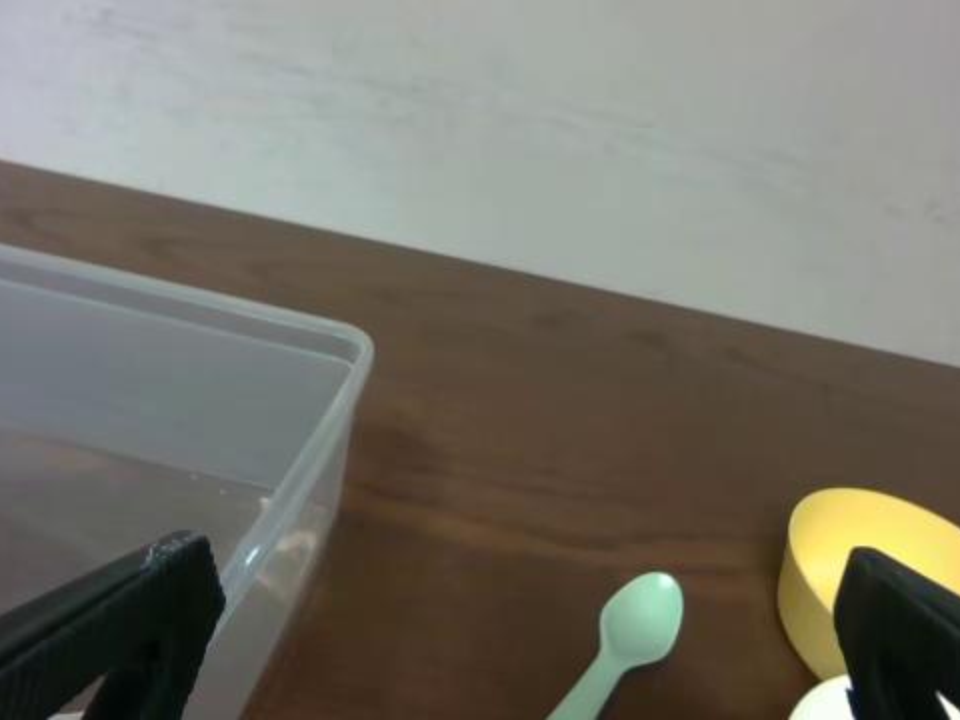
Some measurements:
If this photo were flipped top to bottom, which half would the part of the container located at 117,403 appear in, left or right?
Left
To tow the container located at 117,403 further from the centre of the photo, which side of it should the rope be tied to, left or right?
Left
